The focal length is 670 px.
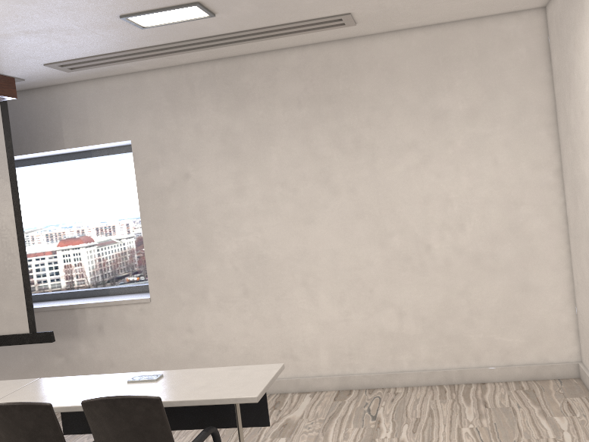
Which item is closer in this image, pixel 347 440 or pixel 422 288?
pixel 347 440

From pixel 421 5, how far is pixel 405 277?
7.10ft

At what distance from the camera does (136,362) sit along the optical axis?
612 centimetres

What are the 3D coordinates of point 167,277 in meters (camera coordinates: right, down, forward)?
(-1.13, 0.51, 6.01)

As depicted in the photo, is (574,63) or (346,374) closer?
(574,63)

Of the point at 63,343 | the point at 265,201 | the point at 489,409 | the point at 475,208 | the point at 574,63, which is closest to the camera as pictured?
the point at 574,63

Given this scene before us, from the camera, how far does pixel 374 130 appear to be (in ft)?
18.2

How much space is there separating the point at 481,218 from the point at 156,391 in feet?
10.1

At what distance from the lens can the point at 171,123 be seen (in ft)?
19.4

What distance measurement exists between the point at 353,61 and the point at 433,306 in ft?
7.00

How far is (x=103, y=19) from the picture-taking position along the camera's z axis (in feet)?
13.8

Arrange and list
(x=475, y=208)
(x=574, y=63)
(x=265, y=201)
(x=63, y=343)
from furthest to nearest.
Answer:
(x=63, y=343) > (x=265, y=201) > (x=475, y=208) > (x=574, y=63)

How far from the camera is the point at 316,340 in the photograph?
5.77 metres

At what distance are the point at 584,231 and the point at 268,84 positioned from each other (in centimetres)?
275

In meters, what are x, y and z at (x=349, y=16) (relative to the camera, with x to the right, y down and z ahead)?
(0.39, -1.46, 4.77)

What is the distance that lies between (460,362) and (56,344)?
366 centimetres

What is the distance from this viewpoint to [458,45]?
537cm

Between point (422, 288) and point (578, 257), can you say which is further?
point (422, 288)

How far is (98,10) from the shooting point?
13.1 feet

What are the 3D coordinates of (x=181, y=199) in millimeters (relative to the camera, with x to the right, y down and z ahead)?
(-996, -194, 5934)

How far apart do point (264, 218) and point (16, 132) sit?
2482 mm

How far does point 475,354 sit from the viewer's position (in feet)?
18.0

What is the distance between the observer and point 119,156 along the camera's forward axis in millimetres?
6485
